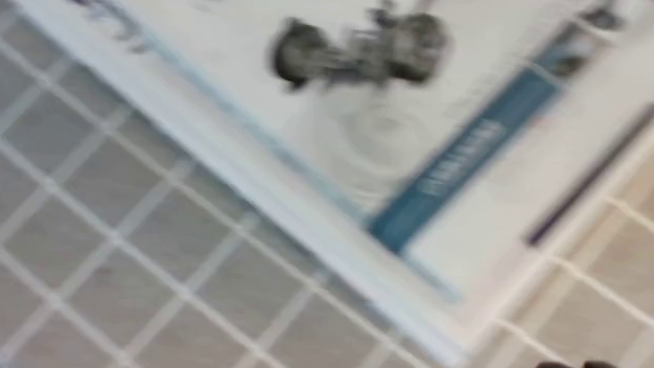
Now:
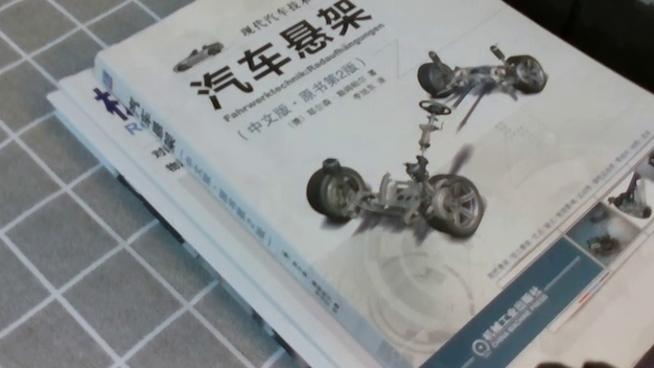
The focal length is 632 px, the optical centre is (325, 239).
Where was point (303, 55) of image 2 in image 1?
out of view
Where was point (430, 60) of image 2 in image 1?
out of view
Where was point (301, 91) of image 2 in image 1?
out of view
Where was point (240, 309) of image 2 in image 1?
[215, 175]
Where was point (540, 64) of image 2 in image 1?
out of view
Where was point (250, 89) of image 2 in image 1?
out of view
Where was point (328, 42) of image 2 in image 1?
out of view
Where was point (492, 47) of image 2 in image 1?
out of view
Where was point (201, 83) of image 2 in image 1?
out of view
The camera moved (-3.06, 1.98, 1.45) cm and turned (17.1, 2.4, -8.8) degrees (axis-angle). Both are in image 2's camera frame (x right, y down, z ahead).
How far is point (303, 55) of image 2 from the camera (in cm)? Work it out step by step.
Same point in image 1: out of view, so can't triangulate
Estimated depth ≈ 31.7 cm
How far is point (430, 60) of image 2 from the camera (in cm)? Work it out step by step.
Same point in image 1: out of view, so can't triangulate
Estimated depth ≈ 32.0 cm
